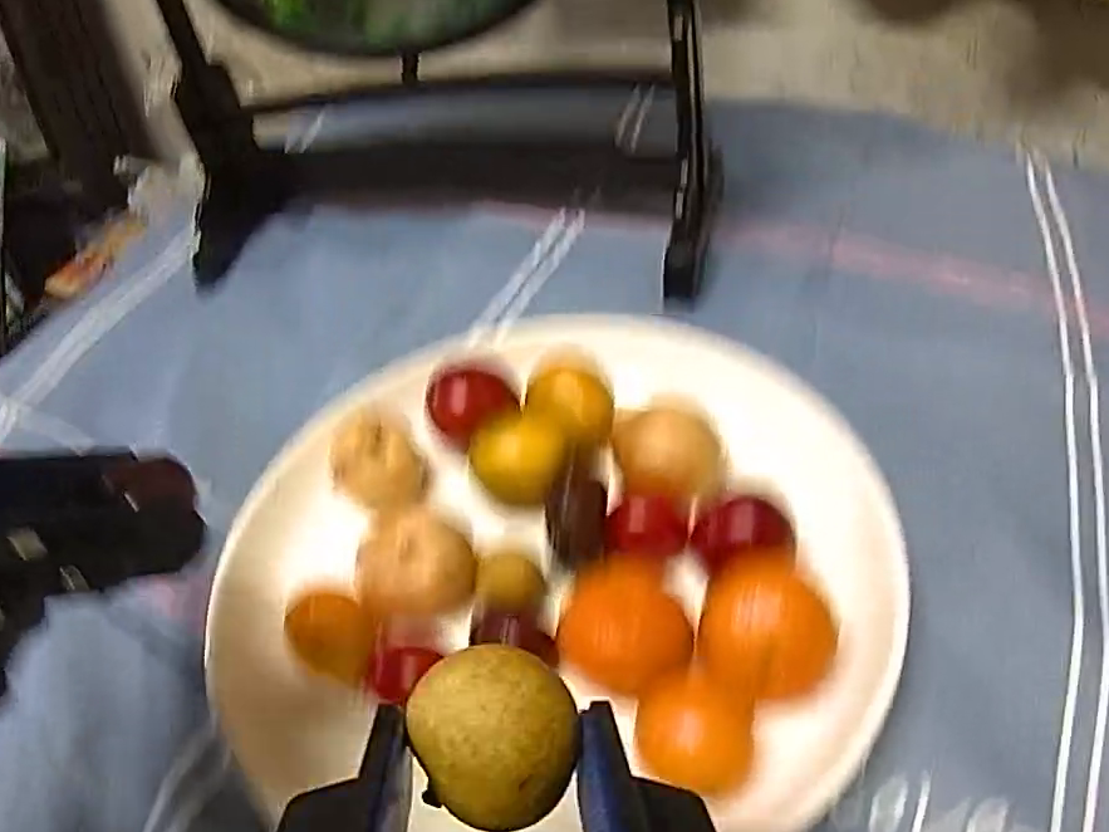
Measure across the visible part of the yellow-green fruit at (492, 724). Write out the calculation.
Physical size ≈ 3.0 cm
Edges: (469, 647), (525, 829)
Apparent size = √((525 - 469)² + (829 - 647)²) = 190 px
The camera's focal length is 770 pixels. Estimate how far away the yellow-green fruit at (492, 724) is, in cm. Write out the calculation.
Distance = focal length · physical size / apparent size = 770 · 3.0 / 190 = 12.2 cm
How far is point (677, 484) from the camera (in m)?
0.290
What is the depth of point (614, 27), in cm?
90.3
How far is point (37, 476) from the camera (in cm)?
17.1
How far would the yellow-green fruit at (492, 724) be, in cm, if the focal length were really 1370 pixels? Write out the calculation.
Distance = focal length · physical size / apparent size = 1370 · 3.0 / 190 = 21.6 cm
